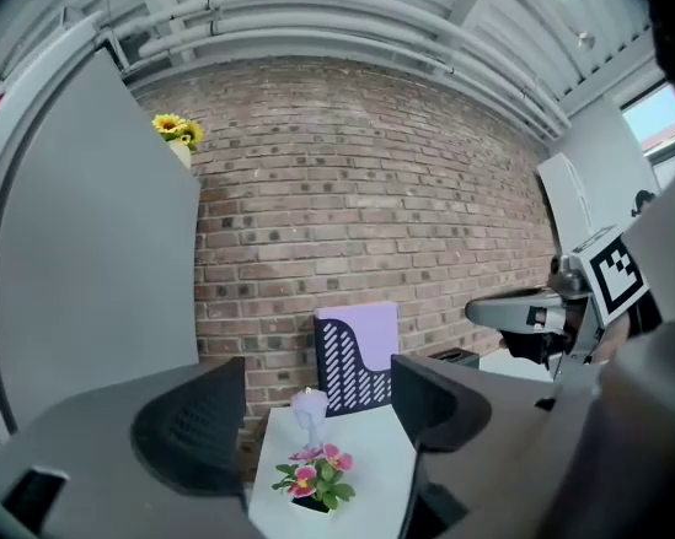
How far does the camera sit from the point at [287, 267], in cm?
60.5 centimetres
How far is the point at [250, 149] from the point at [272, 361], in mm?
820 millimetres
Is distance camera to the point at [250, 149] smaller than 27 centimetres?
no
